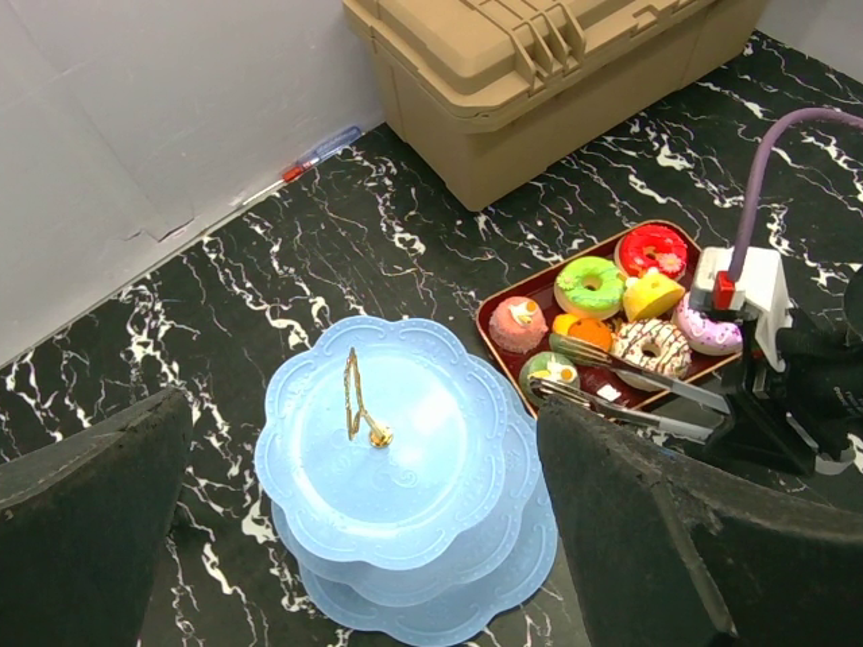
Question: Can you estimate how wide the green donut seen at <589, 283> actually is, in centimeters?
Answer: 6.4 cm

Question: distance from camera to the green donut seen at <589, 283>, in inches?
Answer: 23.3 in

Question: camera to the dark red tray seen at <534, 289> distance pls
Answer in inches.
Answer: 24.4 in

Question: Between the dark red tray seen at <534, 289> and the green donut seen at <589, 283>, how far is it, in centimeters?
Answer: 5.6 cm

